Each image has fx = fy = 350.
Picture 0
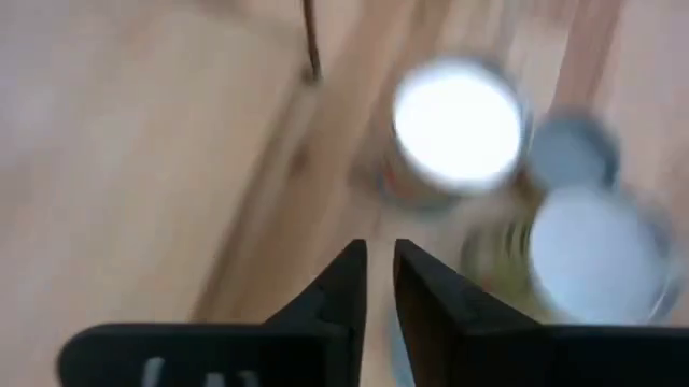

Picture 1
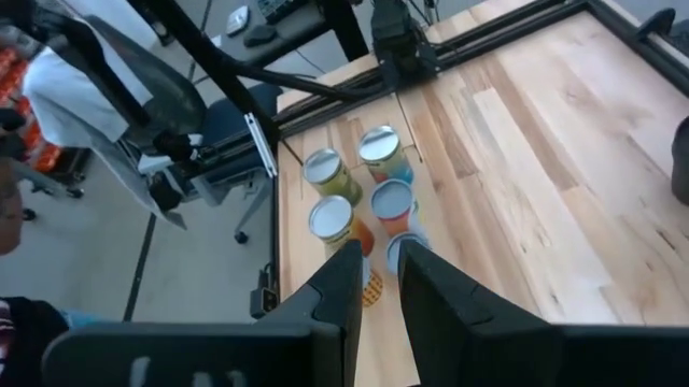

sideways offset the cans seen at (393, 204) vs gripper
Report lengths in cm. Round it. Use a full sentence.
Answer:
Measured left/right from the fingertips, the cans seen at (393, 204) sit 5 cm to the right.
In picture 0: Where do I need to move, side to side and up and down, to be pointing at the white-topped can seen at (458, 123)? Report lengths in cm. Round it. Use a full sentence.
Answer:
Aligning the claw with the white-topped can seen at (458, 123) in the gripper's frame takes 4 cm to the right and 3 cm up.
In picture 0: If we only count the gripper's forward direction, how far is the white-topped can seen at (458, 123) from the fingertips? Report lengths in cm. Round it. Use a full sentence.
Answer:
Measured along the approach axis, the fingertips are short of the white-topped can seen at (458, 123) by 8 cm.
